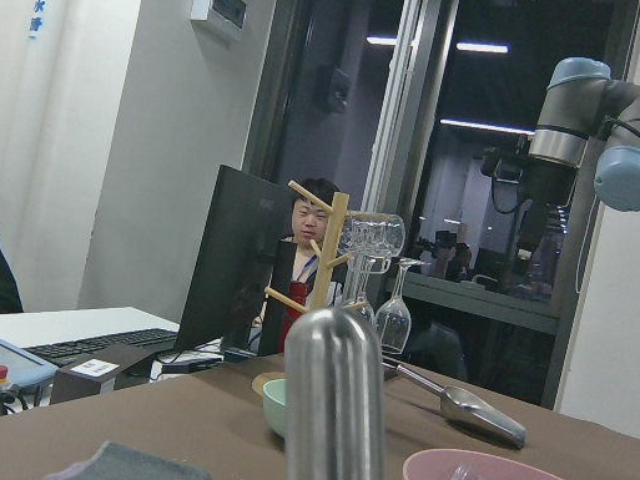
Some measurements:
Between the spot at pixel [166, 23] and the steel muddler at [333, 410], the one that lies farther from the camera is the spot at pixel [166, 23].
